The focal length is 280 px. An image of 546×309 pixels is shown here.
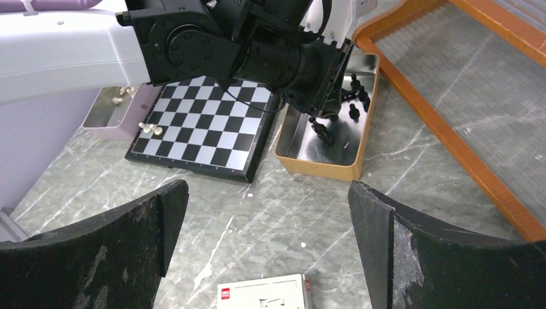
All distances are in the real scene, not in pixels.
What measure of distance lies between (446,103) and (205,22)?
0.348m

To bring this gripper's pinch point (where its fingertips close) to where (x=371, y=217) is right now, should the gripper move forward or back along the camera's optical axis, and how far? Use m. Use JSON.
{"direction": "back", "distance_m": 0.037}

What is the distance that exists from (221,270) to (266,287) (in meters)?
0.093

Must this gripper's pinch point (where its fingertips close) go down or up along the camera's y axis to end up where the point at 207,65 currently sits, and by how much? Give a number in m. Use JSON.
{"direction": "up", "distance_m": 0.091}

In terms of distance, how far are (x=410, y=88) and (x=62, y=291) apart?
1.406ft

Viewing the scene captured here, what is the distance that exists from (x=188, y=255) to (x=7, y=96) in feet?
0.997

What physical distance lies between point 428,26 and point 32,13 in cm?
51.8

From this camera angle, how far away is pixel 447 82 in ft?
1.342

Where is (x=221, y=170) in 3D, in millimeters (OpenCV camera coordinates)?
(-90, 28, 449)

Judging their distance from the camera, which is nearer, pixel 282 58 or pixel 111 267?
pixel 111 267

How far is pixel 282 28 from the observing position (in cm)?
25.0

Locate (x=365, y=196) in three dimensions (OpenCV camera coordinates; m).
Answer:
(0.038, 0.019, 0.120)

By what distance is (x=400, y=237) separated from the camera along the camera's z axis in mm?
87

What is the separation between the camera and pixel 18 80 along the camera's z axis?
187mm

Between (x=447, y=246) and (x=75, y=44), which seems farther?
(x=75, y=44)

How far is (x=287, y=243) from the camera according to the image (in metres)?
0.379

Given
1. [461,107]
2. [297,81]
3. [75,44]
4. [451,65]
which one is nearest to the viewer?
[75,44]

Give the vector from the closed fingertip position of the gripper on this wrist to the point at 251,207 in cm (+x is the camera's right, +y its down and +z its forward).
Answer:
(-3.4, 6.3, 27.2)

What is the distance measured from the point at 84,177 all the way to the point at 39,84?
46.3 cm

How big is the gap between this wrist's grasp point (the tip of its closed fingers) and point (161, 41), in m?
0.144

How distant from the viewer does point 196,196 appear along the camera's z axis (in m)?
0.464

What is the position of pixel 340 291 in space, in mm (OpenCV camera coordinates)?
(74, 165, 332)

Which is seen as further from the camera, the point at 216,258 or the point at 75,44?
the point at 216,258

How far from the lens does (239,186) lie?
0.444 metres

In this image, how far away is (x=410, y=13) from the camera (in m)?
0.471

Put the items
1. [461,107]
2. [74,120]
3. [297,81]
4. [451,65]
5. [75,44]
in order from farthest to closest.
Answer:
[74,120]
[451,65]
[461,107]
[297,81]
[75,44]

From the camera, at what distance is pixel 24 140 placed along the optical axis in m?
0.606
